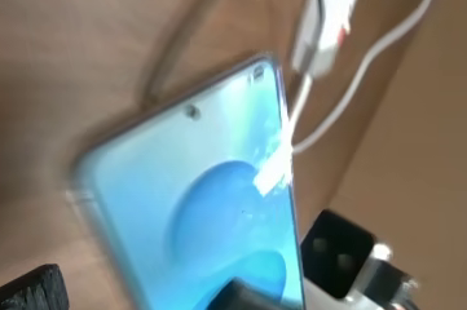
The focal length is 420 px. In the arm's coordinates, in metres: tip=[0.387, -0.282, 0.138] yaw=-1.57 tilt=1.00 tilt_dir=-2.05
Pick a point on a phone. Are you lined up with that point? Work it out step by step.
Phone: at (197, 229)
Spot straight below the gripper: (137, 188)
Error right in the image ≈ 0.009 m
Error up in the image ≈ -0.026 m
Image right, in the arm's axes = (cos(yaw), sin(yaw)) = (cos(-1.57), sin(-1.57)) = (0.001, -1.000)
Image up, in the arm's axes = (-sin(yaw), cos(yaw)) = (1.000, 0.001)
Move = error right × image right + error up × image up = 0.009 × (0.001, -1.000) + (-0.026) × (1.000, 0.001) = (-0.026, -0.009) m
Target = tip + move = (0.387, -0.282) + (-0.026, -0.009) = (0.361, -0.291) m
Distance to move = √((-0.026)² + (-0.009)²) = 0.028 m
Lined up (within 0.02 m)? 0.028 ≥ 0.02, so no
